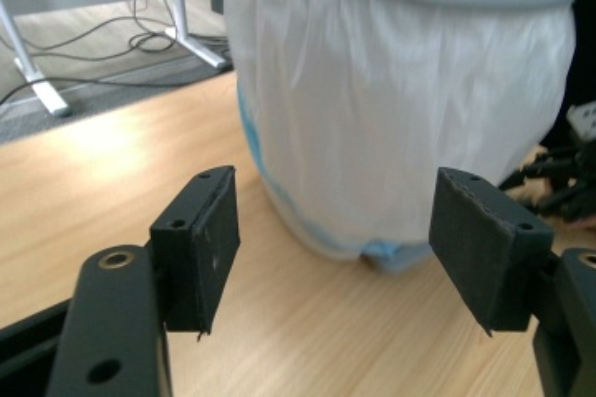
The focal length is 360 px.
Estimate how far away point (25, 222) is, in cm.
33.3
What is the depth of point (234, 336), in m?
0.286
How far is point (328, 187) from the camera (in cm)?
25.0
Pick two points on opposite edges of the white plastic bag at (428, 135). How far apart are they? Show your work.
Physical span ≈ 22.6 cm
Opposite edges: (247, 135), (543, 135)
Apparent span = 543 - 247 = 296 px
